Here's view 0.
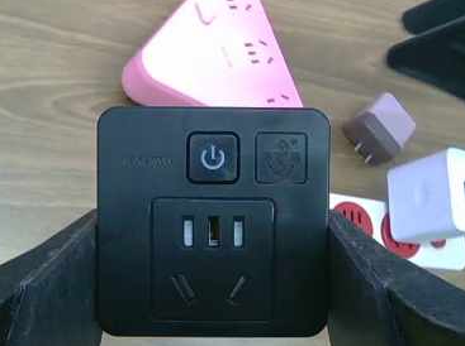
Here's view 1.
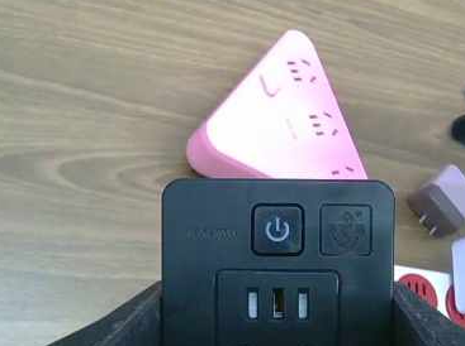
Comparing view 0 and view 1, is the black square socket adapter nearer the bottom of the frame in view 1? yes
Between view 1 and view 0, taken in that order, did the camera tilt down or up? down
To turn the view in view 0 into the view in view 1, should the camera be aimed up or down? up
